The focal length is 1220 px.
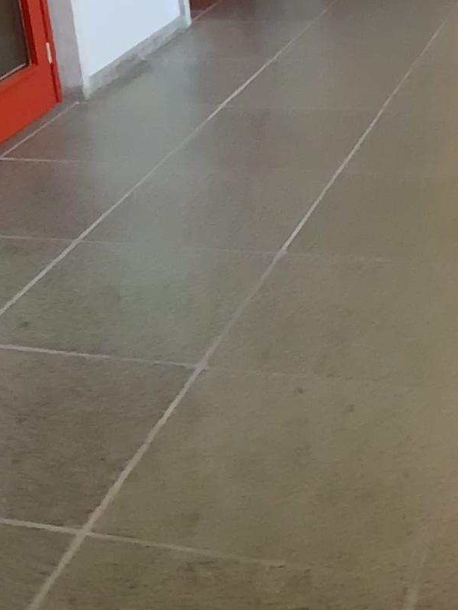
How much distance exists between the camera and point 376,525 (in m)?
2.49

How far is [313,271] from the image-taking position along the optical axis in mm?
3513

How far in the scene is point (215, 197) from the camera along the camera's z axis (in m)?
4.11

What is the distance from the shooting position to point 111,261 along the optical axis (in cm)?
375

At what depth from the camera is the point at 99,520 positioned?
261 cm

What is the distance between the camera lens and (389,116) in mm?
4672

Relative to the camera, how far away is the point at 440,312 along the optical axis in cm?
321

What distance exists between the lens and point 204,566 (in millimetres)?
2434
